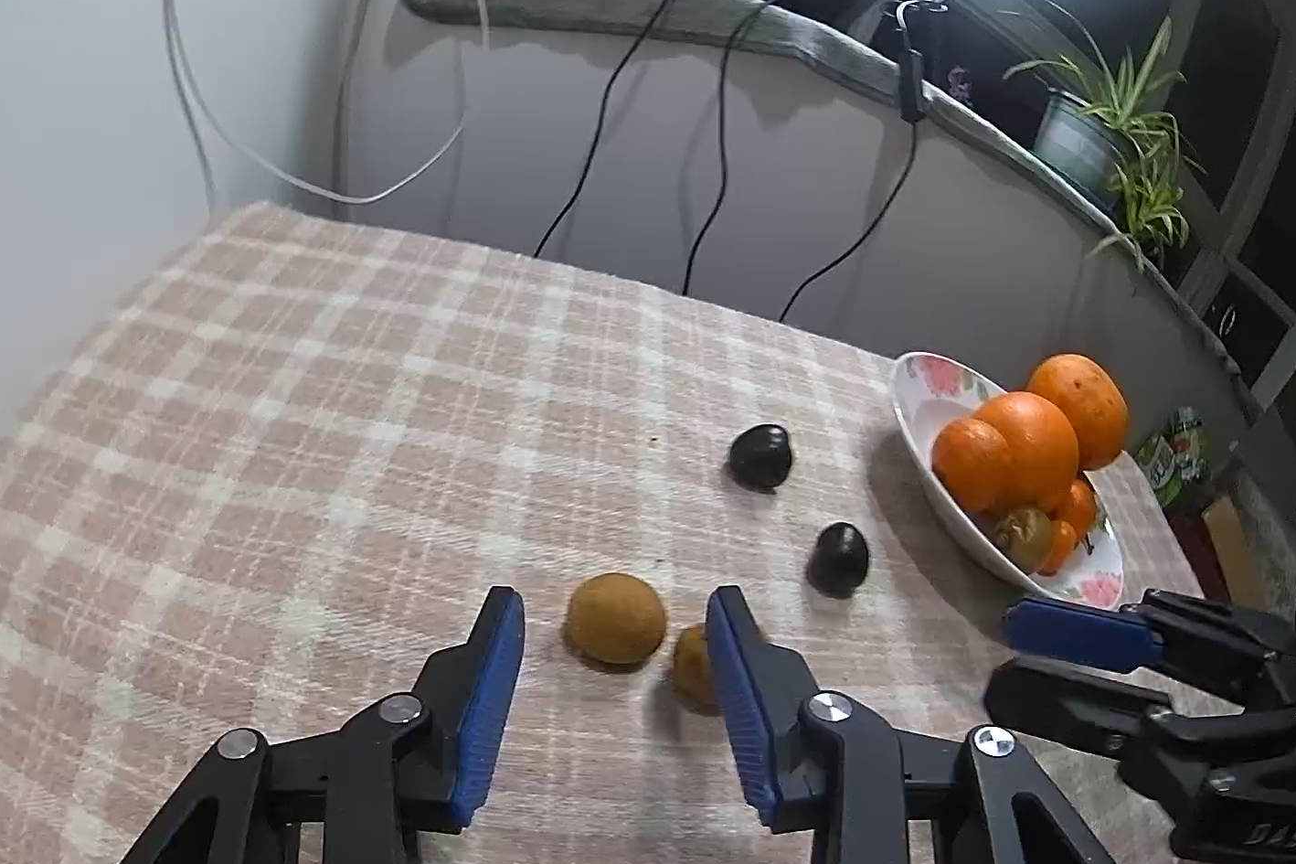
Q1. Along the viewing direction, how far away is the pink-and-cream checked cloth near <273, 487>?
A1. About 15.4 cm.

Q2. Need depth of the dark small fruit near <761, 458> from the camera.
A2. It's roughly 20.9 cm from the lens.

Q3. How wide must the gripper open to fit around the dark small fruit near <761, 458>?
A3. My estimate is 2.5 cm.

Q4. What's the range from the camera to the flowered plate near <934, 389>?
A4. Looks like 28.2 cm.

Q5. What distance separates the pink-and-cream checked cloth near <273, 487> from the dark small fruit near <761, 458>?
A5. That's roughly 17.3 cm.

